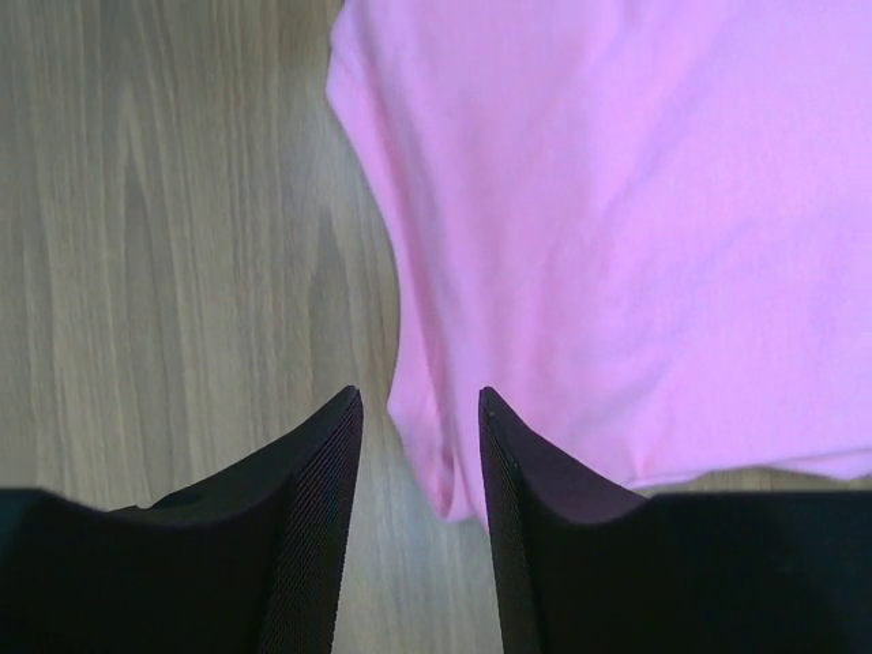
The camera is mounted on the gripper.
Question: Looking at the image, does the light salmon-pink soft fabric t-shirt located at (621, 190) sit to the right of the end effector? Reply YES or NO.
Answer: YES.

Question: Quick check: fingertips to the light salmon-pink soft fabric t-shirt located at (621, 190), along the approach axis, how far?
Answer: About 7.8 cm.

